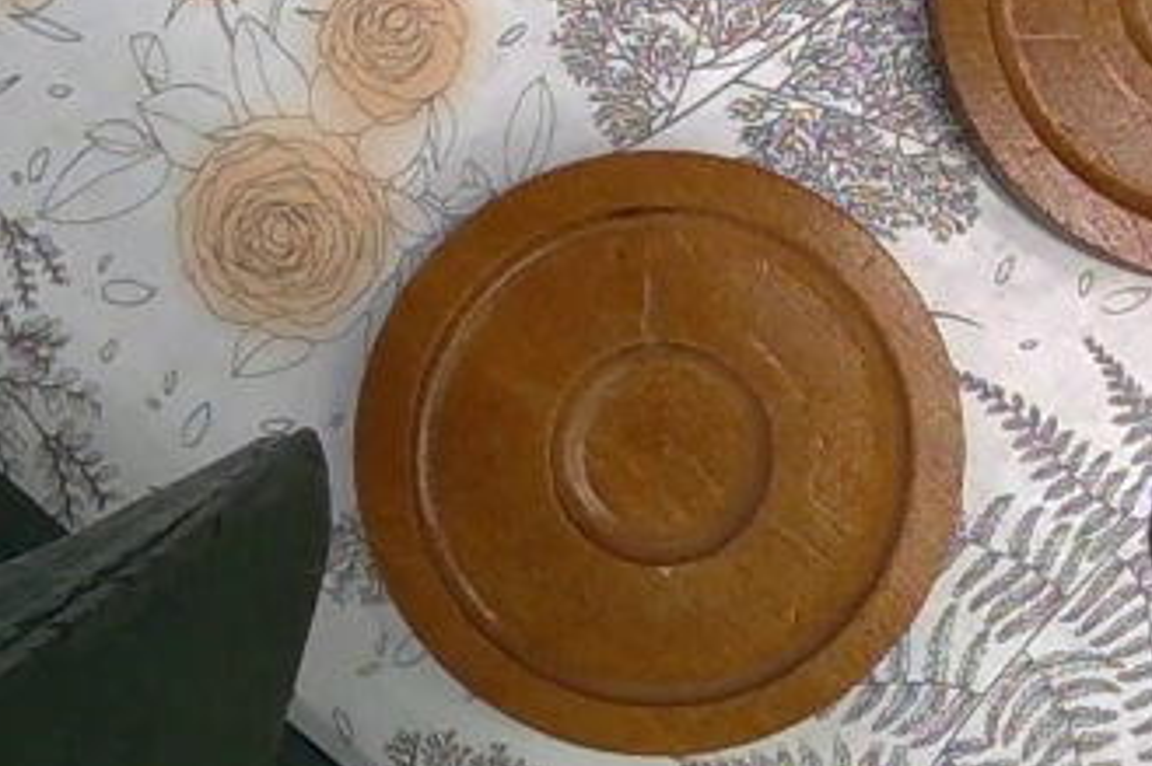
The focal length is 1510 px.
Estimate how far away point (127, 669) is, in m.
0.102
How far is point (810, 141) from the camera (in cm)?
28.2
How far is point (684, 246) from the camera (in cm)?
27.3
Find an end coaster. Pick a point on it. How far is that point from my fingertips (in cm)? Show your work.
Where the fingertips would meet: pixel (737, 493), depth ≈ 14.9 cm
End coaster: pixel (656, 445), depth ≈ 27.5 cm
Forward = object depth - fingertip depth = 27.5 - 14.9 = 12.6 cm
Right of the fingertips ≈ -1.7 cm
Down from the fingertips ≈ 0.7 cm
Distance = √(forward² + right² + down²) = √(12.6² + (-1.7)² + 0.7²) = 12.7 cm
